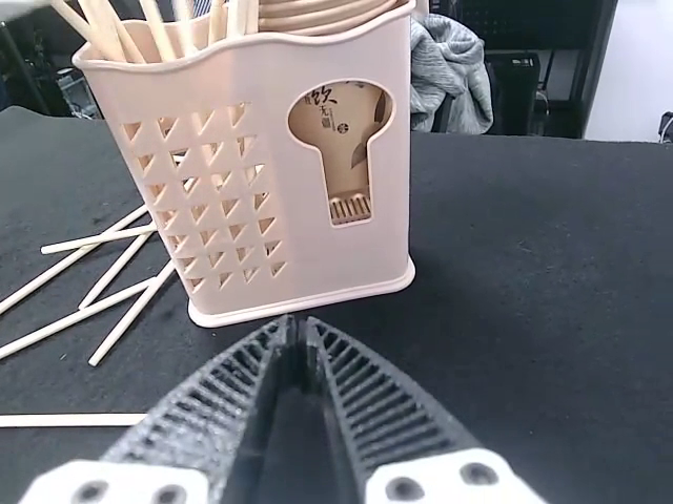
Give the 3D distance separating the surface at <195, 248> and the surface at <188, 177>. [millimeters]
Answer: Just about 41mm.
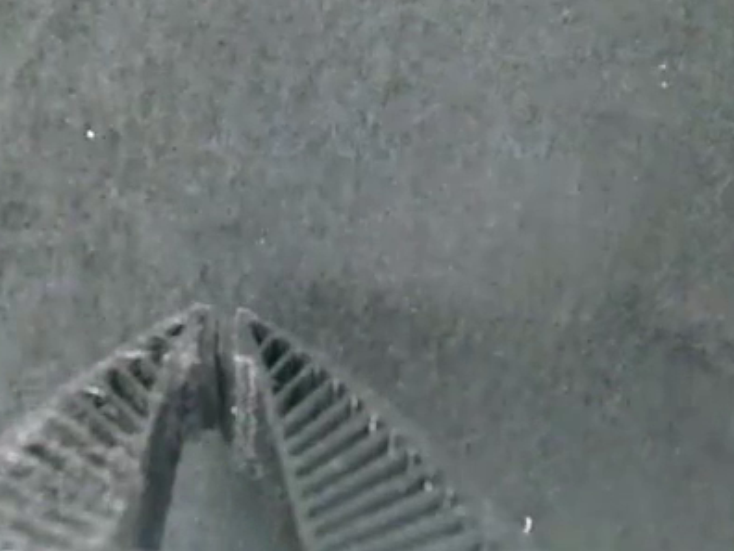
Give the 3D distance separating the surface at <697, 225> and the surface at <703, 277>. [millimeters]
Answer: Just about 9mm.
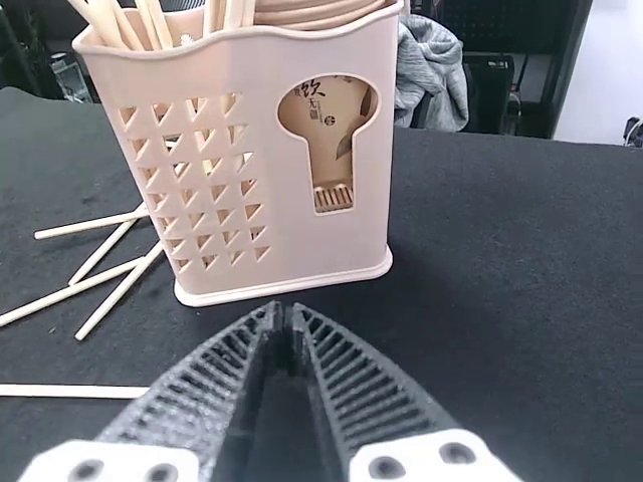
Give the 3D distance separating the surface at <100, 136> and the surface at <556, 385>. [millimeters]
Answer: Just about 447mm.
